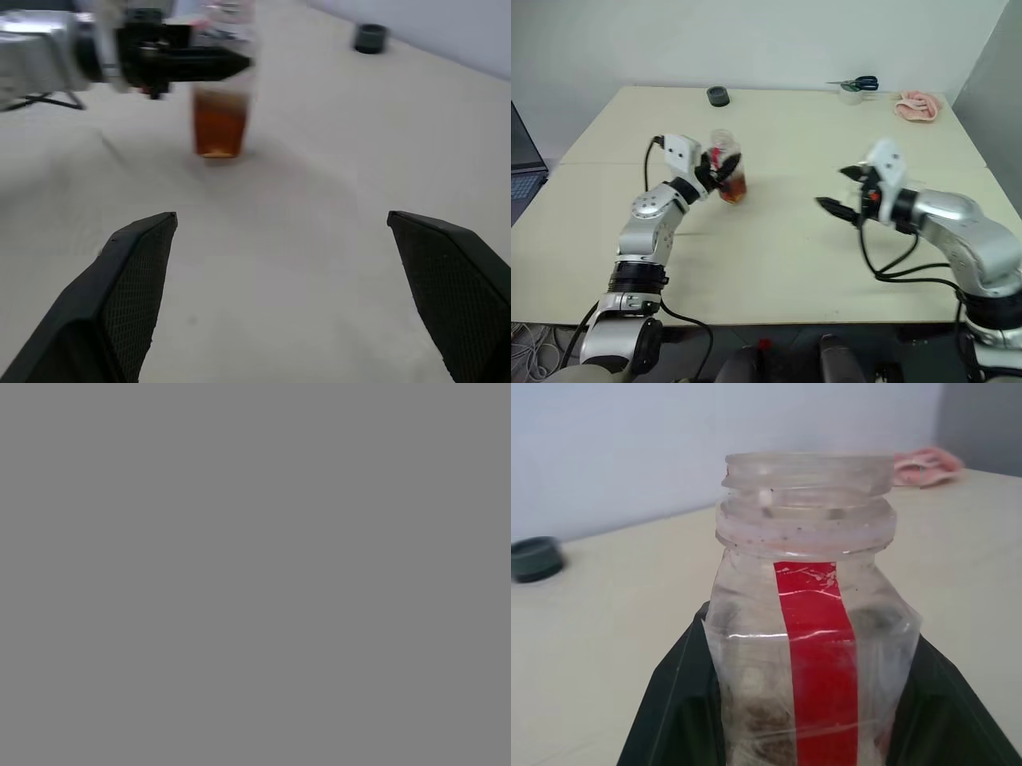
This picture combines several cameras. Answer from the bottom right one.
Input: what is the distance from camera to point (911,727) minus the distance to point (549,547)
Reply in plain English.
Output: Roughly -12.5 inches.
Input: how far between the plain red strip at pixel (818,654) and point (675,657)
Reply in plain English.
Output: About 1.2 inches.
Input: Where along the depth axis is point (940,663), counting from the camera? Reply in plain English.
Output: Maybe 2.7 inches.
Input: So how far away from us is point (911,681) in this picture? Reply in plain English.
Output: 2.5 inches, roughly.
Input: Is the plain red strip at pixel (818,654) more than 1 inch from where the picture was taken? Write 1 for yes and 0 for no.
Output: 1
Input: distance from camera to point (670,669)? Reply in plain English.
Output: Approximately 2.6 inches.
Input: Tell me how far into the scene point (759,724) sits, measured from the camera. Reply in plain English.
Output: Close to 2.5 inches.
